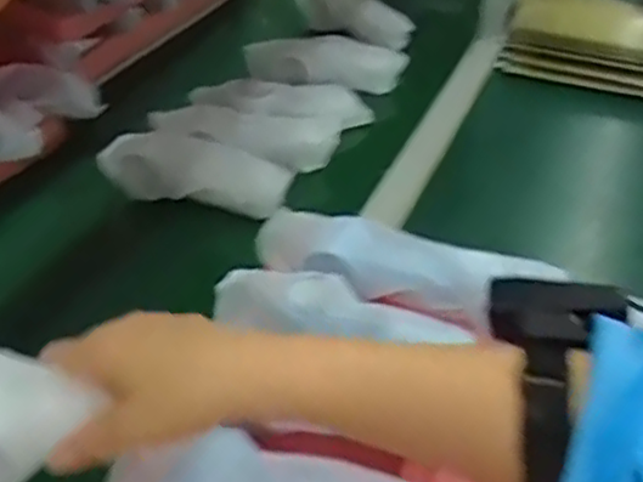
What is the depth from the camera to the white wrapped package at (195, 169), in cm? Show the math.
Edge pixels: (96, 156), (288, 188)
Real size across the view ≈ 19.4 cm
Size in pixels = √((288 − 96)² + (188 − 156)²) = 195 px
Focal length ≈ 790 px
Depth = focal length × real size ÷ size in pixels = 790 × 19.4 ÷ 195 = 78.6 cm
